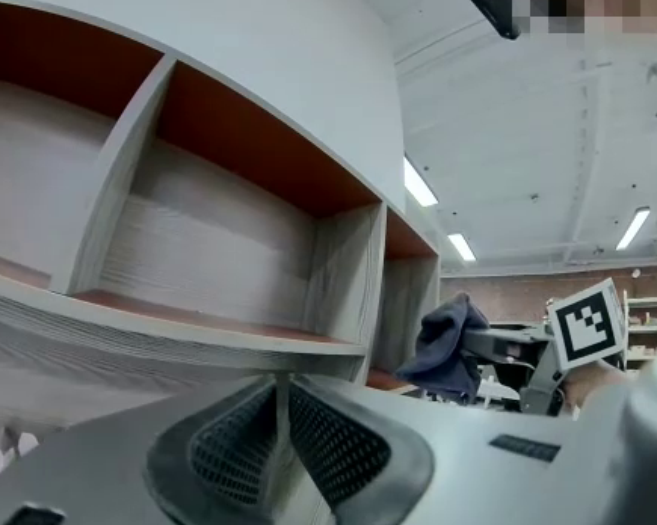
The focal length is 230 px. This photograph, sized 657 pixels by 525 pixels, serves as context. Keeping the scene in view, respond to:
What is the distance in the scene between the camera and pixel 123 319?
10.0 centimetres

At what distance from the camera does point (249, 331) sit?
0.611 ft

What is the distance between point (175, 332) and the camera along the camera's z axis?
0.124 m

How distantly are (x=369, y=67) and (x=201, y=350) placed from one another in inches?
38.49

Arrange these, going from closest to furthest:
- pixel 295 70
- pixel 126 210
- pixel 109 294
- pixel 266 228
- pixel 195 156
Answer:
pixel 109 294
pixel 126 210
pixel 195 156
pixel 266 228
pixel 295 70

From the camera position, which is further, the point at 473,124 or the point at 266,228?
the point at 473,124

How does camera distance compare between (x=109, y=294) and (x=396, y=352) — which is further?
(x=396, y=352)

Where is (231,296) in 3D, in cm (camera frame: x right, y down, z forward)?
(-13.0, 4.7, 28.7)

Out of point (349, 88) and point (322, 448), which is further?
point (349, 88)

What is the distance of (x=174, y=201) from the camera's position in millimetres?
238

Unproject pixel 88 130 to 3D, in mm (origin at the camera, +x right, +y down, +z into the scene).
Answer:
(-272, -161, 153)

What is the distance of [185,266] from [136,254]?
0.060m

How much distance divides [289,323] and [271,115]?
0.957ft

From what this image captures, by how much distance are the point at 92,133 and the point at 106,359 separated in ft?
0.882

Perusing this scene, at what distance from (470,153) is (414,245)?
241.1 cm

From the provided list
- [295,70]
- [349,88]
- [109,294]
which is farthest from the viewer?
[349,88]

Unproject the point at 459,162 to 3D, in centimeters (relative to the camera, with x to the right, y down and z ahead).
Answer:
(148.1, -109.0, 232.0)

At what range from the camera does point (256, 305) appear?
0.314 m

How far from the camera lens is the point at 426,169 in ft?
8.339

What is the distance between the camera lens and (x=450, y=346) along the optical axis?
27.5cm

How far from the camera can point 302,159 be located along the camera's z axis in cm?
25.8

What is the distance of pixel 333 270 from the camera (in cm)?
35.8

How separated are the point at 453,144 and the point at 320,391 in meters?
2.689
